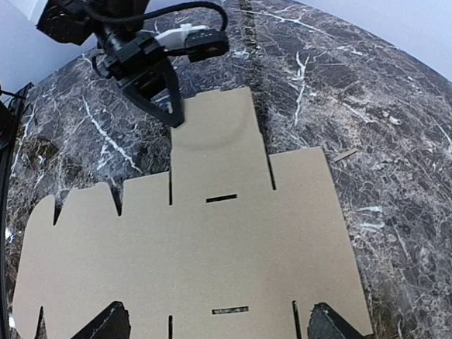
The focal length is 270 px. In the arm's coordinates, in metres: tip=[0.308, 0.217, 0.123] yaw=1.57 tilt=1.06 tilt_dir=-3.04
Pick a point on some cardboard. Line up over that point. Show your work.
Cardboard: pixel (201, 256)
Spot straight below the gripper: (249, 331)
Gap right in the image ~ -0.040 m
Gap up in the image ~ 0.068 m
Image right, in the arm's axes = (cos(yaw), sin(yaw)) = (cos(1.57), sin(1.57)) = (0.001, 1.000)
Image up, in the arm's axes = (-sin(yaw), cos(yaw)) = (-1.000, 0.001)
Move = gap right * image right + gap up * image up = -0.040 * (0.001, 1.000) + 0.068 * (-1.000, 0.001) = (-0.068, -0.040) m
Goal = tip + move = (0.308, 0.217) + (-0.068, -0.040) = (0.240, 0.177) m
Distance to move = sqrt((-0.068)**2 + (-0.040)**2) = 0.079 m
Lined up before the move (within 0.02 m)? 0.079 >= 0.02, so no
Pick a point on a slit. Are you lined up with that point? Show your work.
Slit: pixel (225, 198)
Spot straight below the gripper: (249, 331)
Gap right in the image ~ -0.017 m
Gap up in the image ~ 0.126 m
Image right, in the arm's axes = (cos(yaw), sin(yaw)) = (cos(1.57), sin(1.57)) = (0.001, 1.000)
Image up, in the arm's axes = (-sin(yaw), cos(yaw)) = (-1.000, 0.001)
Move = gap right * image right + gap up * image up = -0.017 * (0.001, 1.000) + 0.126 * (-1.000, 0.001) = (-0.126, -0.017) m
Goal = tip + move = (0.308, 0.217) + (-0.126, -0.017) = (0.182, 0.200) m
Distance to move = sqrt((-0.126)**2 + (-0.017)**2) = 0.127 m
Lined up (within 0.02 m)? 0.127 >= 0.02, so no
